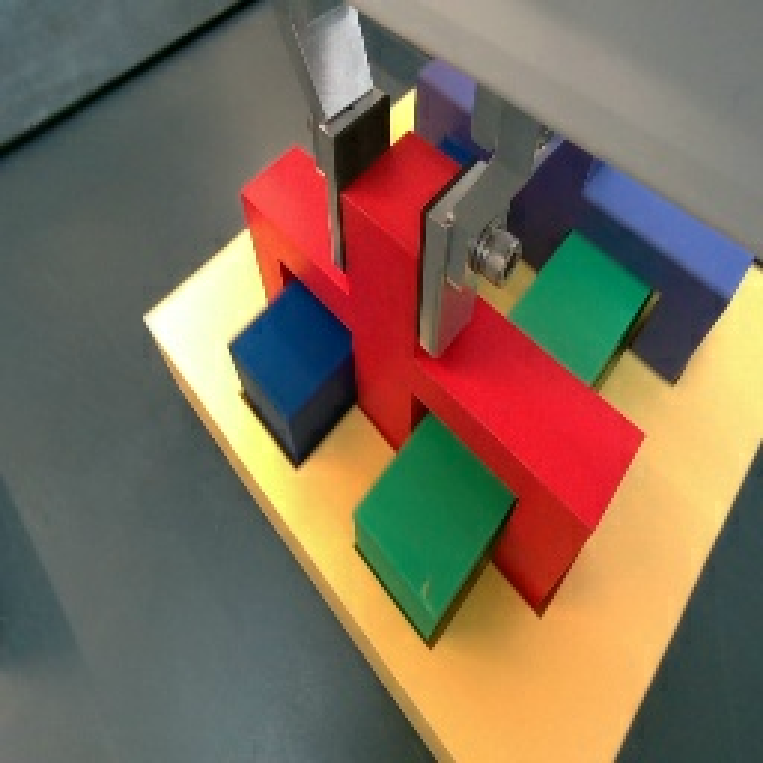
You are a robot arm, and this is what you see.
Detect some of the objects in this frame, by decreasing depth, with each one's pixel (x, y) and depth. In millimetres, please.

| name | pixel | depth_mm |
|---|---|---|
| purple block | [445, 96] | 225 |
| green block | [582, 308] | 188 |
| blue block | [293, 362] | 179 |
| blue block | [695, 272] | 175 |
| yellow board | [502, 681] | 159 |
| green block | [427, 526] | 152 |

